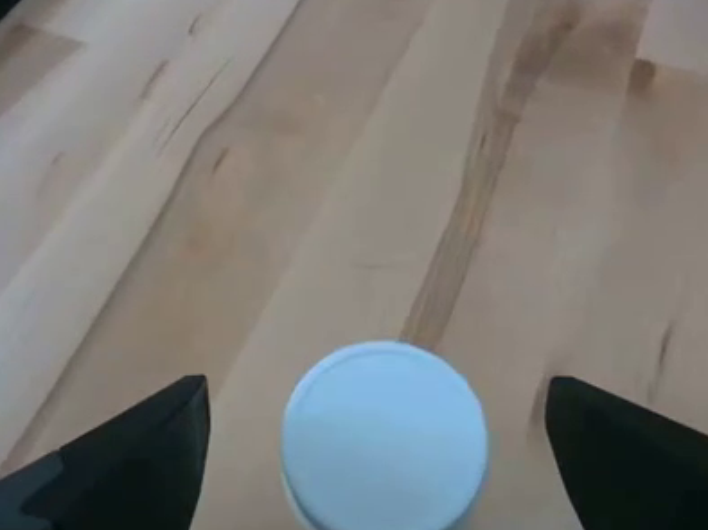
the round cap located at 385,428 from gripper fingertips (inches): 0.3
